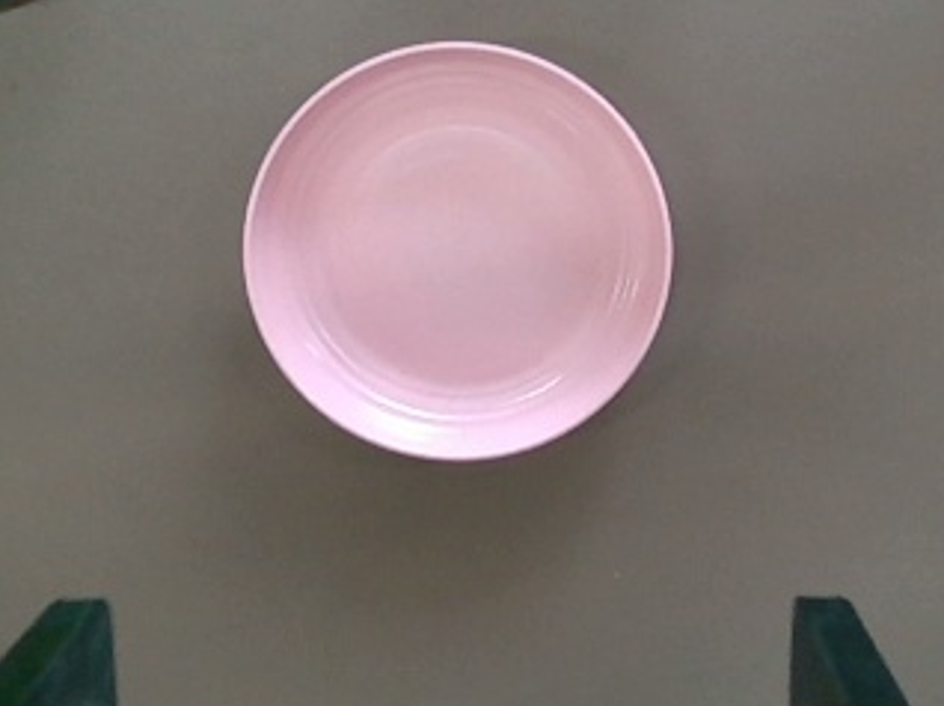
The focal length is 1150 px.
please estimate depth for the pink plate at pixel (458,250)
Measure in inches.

roughly 21.9 inches

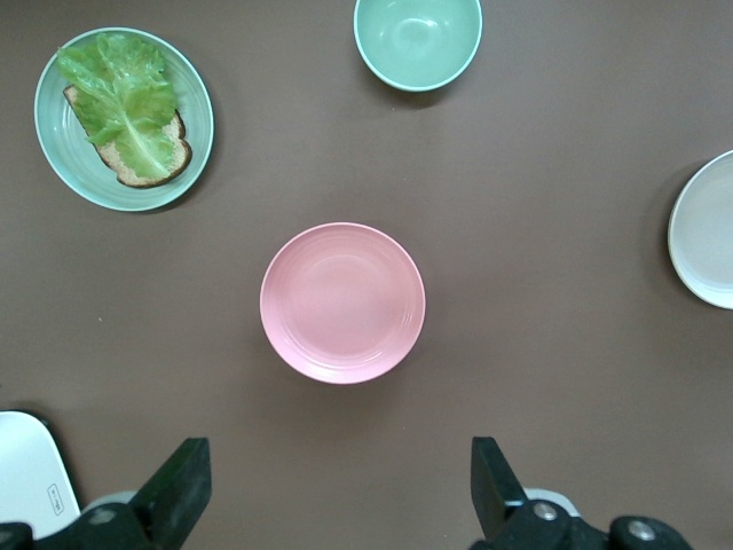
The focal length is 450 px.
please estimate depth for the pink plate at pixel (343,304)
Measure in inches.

roughly 21.9 inches

